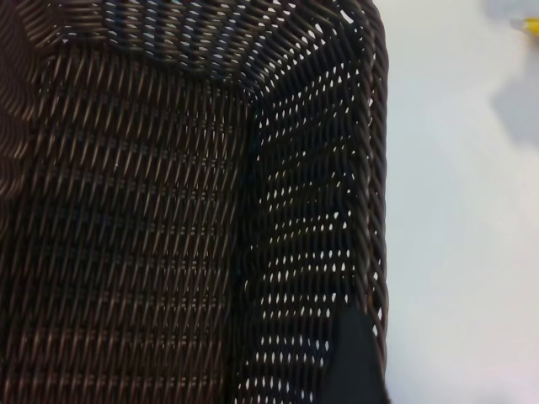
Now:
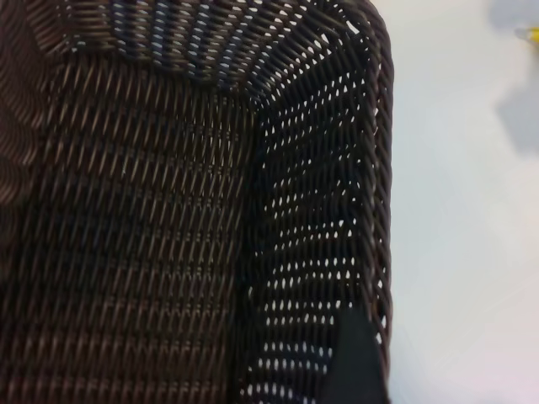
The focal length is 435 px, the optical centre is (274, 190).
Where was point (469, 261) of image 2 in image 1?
[466, 253]
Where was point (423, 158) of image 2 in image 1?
[419, 151]
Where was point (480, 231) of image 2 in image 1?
[477, 223]
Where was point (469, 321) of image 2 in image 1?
[466, 312]
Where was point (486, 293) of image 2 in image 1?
[483, 285]
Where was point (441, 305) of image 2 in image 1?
[438, 297]
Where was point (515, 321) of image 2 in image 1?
[512, 312]
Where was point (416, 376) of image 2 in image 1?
[414, 368]
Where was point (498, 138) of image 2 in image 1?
[494, 130]
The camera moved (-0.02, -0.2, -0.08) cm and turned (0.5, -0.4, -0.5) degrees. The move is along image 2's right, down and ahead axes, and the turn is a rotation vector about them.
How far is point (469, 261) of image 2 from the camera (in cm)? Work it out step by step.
Match in image 1: (466, 253)
Lens distortion: small
Corrected for the turn = (466, 253) rotated by (-0.5, 0.4, 0.5) degrees = (469, 259)
Parallax in y = 259 - 261 = -2 px, too small to triangulate
Depth: about 39.3 cm
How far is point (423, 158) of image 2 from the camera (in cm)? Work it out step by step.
Match in image 1: (419, 151)
Lens distortion: small
Corrected for the turn = (419, 151) rotated by (-0.5, 0.4, 0.5) degrees = (423, 156)
Parallax in y = 156 - 158 = -2 px, too small to triangulate
Depth: about 39.1 cm
